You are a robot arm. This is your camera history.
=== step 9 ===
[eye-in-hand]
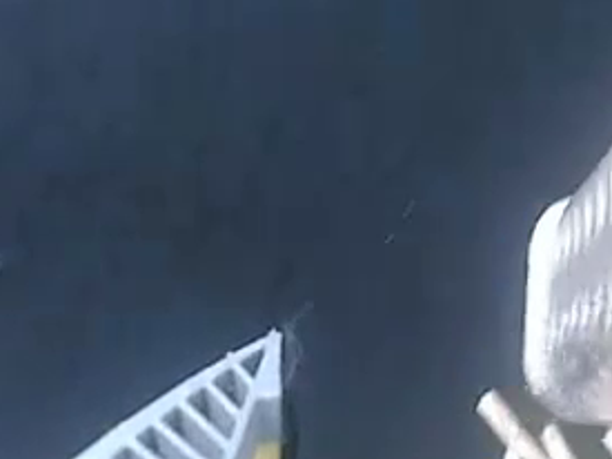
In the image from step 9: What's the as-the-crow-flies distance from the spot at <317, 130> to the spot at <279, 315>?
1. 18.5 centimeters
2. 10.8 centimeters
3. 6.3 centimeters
3
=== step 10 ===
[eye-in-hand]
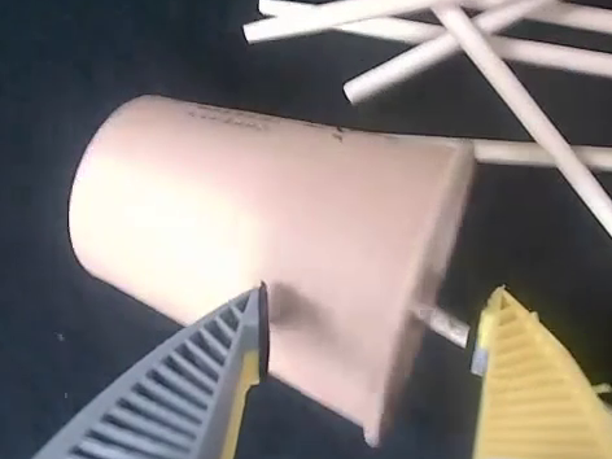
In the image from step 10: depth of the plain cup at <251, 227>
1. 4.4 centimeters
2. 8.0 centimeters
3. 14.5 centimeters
3
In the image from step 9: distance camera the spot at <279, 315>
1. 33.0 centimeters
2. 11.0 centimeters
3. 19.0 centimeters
1
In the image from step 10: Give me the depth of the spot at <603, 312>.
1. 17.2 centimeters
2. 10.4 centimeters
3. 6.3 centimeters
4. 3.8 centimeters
1
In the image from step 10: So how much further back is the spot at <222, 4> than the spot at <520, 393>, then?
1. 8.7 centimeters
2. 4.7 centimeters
1
